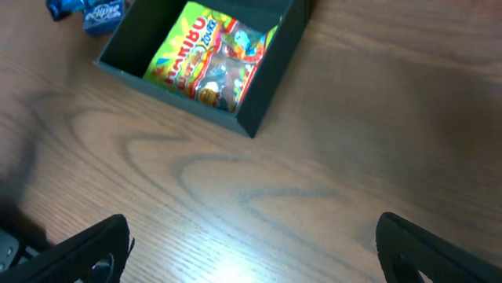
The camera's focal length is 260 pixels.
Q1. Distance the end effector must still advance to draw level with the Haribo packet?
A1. Still 28 centimeters.

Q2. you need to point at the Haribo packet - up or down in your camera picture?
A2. Looks like up.

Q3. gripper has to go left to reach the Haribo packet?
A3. Yes

